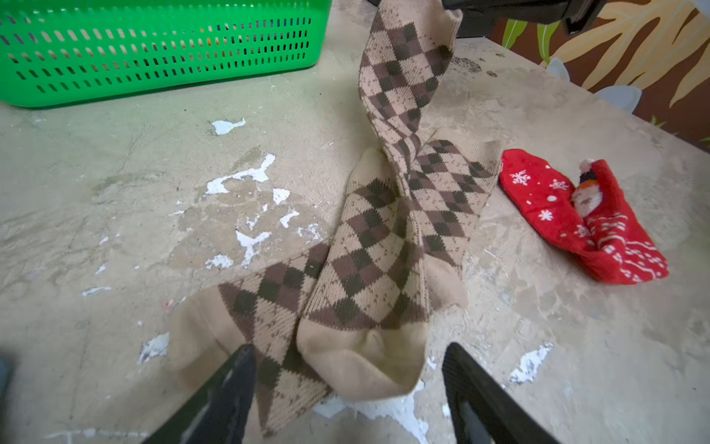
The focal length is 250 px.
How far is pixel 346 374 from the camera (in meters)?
0.112

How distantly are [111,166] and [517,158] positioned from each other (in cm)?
36.2

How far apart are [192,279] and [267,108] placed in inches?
7.04

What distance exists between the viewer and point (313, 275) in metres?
0.157

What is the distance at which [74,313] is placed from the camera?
13.2 centimetres

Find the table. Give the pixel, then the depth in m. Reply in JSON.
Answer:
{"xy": [325, 104], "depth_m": 0.279}

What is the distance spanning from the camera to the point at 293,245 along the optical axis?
6.83 inches

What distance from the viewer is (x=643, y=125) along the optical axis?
1.221 ft

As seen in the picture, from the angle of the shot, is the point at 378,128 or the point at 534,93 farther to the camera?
the point at 534,93

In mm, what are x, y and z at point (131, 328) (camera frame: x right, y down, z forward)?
(-117, 54, 131)

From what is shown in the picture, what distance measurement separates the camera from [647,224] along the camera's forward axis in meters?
0.243

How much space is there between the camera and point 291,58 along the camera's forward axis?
0.298 meters

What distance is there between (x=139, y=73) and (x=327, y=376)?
0.287 m

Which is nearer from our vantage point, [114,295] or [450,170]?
[114,295]

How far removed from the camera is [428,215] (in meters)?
0.198

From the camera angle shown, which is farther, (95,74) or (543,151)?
(543,151)

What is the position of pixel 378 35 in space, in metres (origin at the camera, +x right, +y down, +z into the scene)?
(0.021, -0.142, 0.207)

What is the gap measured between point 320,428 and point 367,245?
9.6cm
